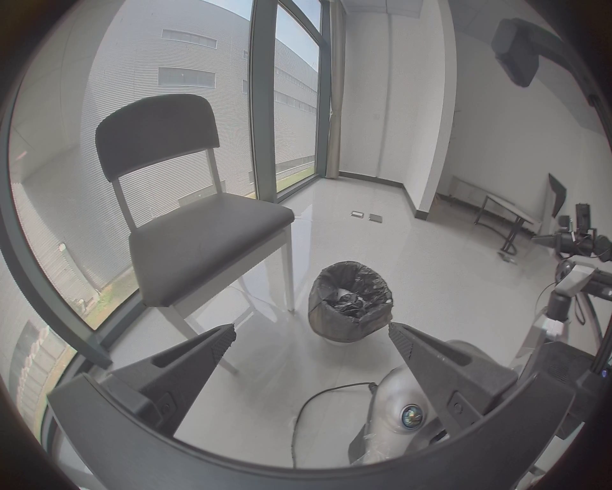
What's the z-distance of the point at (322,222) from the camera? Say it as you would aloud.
One hundred thirty centimetres.
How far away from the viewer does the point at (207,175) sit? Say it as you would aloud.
Eighty-seven centimetres.
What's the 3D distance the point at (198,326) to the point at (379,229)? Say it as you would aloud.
One hundred thirty-three centimetres.
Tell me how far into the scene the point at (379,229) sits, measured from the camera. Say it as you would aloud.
One hundred twenty-six centimetres.
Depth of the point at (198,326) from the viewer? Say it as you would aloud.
Fifty-six centimetres.
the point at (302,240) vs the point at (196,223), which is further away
The point at (302,240).
